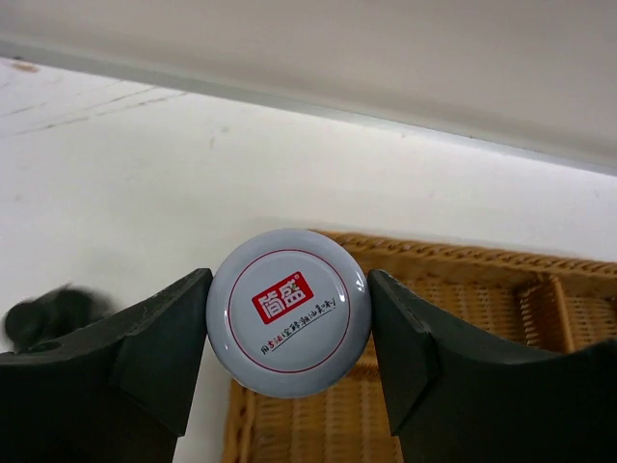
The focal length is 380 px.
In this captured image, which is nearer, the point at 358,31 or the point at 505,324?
the point at 505,324

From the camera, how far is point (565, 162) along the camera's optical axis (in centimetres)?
48.1

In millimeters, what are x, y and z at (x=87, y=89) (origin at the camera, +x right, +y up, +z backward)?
(-250, 172, -434)

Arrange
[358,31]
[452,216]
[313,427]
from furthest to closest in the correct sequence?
[452,216] > [358,31] > [313,427]

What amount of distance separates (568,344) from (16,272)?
0.485 m

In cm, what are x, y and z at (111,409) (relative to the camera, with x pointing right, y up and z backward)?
(-3.8, -3.4, -7.3)

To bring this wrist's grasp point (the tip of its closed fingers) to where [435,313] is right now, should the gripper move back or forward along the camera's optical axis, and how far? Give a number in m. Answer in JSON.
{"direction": "back", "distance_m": 0.054}

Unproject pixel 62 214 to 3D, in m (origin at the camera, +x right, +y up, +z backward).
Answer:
(-0.235, 0.022, -0.366)

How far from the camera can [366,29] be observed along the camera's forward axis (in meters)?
0.386

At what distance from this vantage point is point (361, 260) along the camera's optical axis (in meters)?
0.339

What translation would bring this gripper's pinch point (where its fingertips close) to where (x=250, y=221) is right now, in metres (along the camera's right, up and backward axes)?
(-0.048, 0.033, -0.238)

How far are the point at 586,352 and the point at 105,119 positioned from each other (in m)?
0.477

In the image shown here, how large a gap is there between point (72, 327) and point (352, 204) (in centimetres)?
28.6

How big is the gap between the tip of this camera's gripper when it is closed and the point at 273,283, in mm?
14

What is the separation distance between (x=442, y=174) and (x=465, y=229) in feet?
0.241

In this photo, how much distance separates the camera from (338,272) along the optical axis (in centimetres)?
13.8

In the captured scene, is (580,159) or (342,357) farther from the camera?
(580,159)

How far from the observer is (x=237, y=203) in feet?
1.295

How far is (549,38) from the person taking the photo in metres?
0.364

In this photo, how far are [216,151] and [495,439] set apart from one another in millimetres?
402

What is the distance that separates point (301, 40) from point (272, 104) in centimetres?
8.1

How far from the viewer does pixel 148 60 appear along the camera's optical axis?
466mm

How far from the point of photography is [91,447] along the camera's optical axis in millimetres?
71

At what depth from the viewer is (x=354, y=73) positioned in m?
0.443

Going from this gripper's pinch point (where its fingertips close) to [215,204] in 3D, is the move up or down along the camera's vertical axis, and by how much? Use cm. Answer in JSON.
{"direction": "up", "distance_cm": 5.0}

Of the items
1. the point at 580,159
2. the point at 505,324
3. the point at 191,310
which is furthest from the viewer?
the point at 580,159
